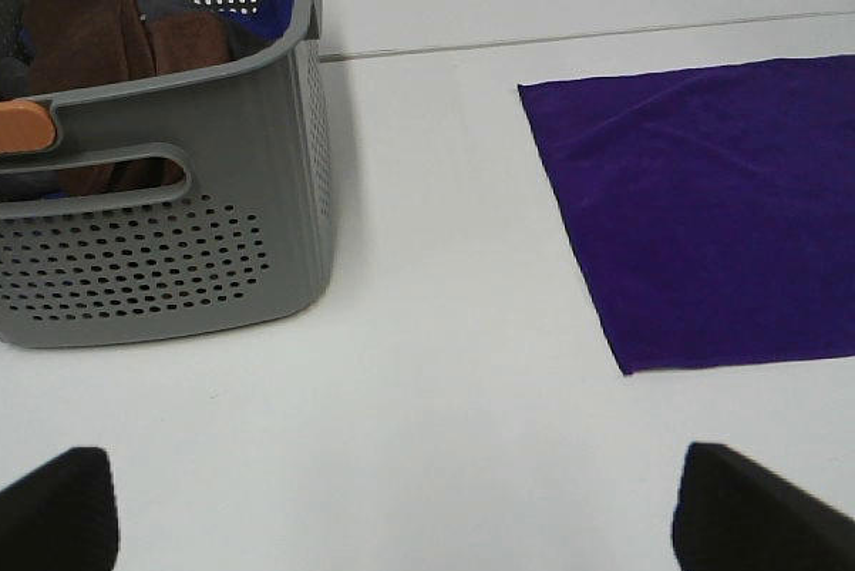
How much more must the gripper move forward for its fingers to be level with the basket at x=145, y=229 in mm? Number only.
285
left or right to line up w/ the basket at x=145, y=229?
left
